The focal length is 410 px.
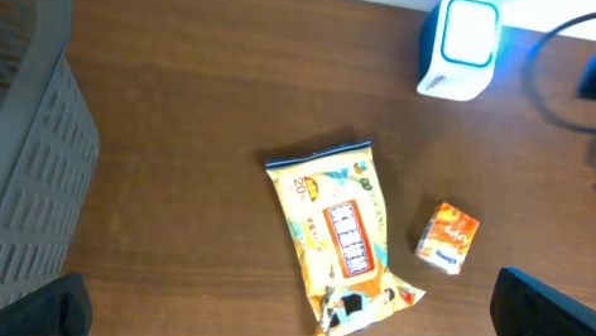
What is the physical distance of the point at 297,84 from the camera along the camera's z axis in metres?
0.558

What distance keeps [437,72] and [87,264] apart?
19.25 inches

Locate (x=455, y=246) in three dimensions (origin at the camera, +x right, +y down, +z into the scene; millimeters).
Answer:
(198, 99, 521)

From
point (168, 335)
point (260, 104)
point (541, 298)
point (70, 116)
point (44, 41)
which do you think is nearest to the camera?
point (541, 298)

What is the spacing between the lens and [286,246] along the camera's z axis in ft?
1.669

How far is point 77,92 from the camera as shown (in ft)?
1.173

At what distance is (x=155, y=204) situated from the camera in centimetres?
49.2

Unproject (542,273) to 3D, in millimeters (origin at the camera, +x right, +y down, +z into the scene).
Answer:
(333, 143, 563)

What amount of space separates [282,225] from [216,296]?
11.2 centimetres

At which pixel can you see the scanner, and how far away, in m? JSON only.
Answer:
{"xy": [464, 44], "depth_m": 0.543}

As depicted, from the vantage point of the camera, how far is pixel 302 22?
58.0 centimetres

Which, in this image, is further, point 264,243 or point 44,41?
point 264,243

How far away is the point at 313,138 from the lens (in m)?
0.545

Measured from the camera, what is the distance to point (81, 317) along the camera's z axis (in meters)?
0.094

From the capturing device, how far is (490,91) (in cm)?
61.1

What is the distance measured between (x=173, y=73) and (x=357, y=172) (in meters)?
0.270

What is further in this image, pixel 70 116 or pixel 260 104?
pixel 260 104

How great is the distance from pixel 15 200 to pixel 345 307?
0.342 meters
